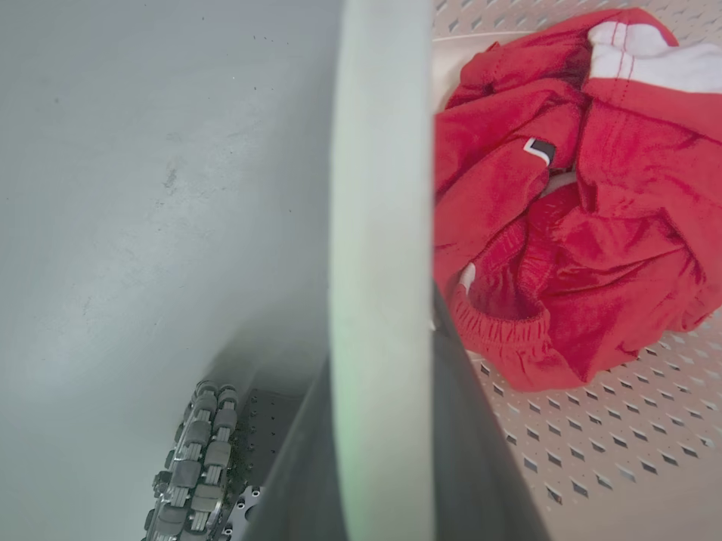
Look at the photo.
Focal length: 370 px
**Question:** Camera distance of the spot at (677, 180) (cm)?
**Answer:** It's 18.6 cm away.

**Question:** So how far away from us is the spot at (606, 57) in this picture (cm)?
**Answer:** It's roughly 17.8 cm from the lens.

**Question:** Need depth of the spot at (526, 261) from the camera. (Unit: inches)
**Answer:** 8.5 in.

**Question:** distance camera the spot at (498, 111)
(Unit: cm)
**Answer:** I'd estimate 20.3 cm.

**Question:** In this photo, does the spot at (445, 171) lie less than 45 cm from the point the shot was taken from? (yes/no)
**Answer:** Yes

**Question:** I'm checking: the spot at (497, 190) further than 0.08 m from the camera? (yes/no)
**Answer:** Yes

